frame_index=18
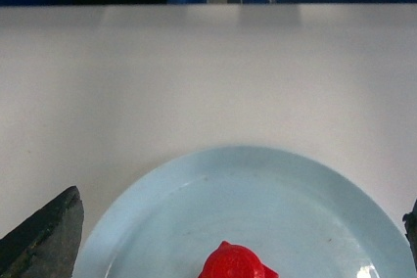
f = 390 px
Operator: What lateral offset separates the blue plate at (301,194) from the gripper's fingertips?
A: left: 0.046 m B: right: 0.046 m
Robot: B: right: 0.046 m
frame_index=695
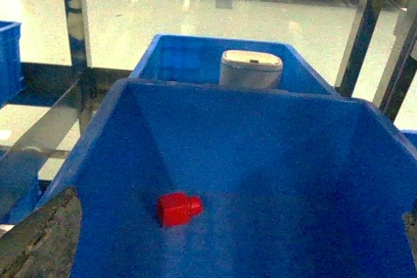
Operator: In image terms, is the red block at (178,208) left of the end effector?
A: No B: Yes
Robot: B: Yes
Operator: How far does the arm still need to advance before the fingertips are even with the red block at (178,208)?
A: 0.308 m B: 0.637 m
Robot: A: 0.308 m
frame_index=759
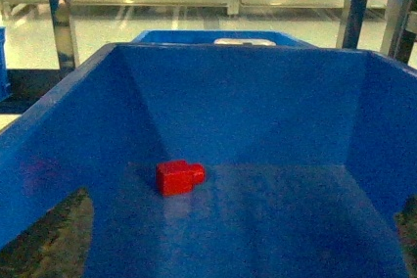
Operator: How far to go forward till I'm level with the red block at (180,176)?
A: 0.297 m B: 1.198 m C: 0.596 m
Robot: A: 0.297 m
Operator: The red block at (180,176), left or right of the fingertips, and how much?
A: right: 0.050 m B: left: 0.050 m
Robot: B: left: 0.050 m
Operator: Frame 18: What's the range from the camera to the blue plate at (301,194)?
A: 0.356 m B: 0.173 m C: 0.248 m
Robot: C: 0.248 m
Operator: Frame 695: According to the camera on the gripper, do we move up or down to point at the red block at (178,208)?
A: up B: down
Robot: B: down
